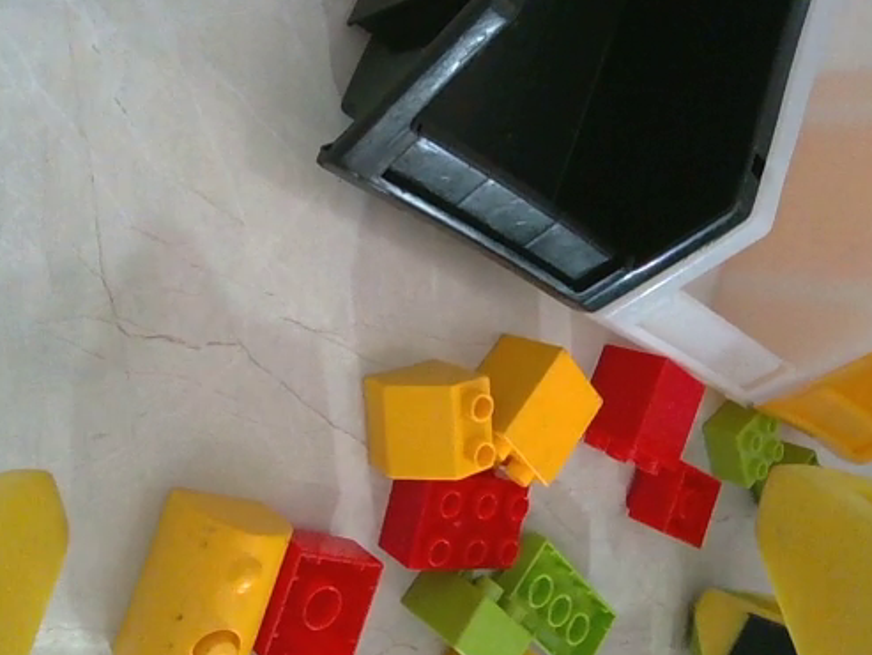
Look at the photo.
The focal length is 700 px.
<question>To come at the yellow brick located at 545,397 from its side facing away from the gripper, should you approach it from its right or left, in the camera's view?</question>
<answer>right</answer>
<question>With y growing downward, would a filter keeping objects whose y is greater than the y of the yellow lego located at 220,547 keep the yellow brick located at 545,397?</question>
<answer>no</answer>
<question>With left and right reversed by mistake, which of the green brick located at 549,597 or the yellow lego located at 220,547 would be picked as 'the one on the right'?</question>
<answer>the yellow lego</answer>
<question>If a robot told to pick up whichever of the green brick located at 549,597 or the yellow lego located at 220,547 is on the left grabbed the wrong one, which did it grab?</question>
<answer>the green brick</answer>
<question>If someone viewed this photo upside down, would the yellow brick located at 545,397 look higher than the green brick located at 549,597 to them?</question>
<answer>no</answer>
